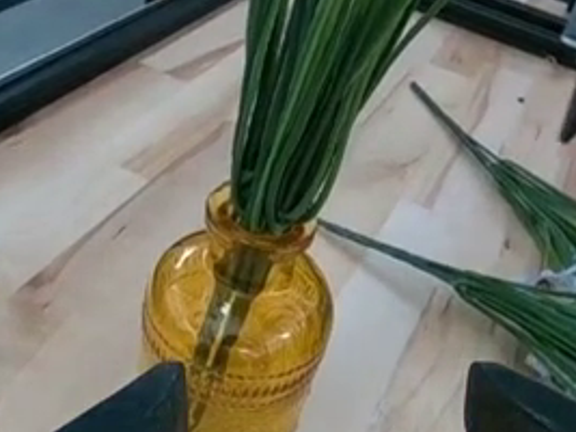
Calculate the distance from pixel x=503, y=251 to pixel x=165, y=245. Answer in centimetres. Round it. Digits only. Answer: 21
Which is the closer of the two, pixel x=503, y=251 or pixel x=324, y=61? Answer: pixel x=324, y=61
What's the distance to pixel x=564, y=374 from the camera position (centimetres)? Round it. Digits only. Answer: 36
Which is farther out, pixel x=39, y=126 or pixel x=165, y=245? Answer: pixel x=39, y=126
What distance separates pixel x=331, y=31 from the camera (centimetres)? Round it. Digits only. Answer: 15
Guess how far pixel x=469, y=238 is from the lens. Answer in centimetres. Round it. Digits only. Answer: 45
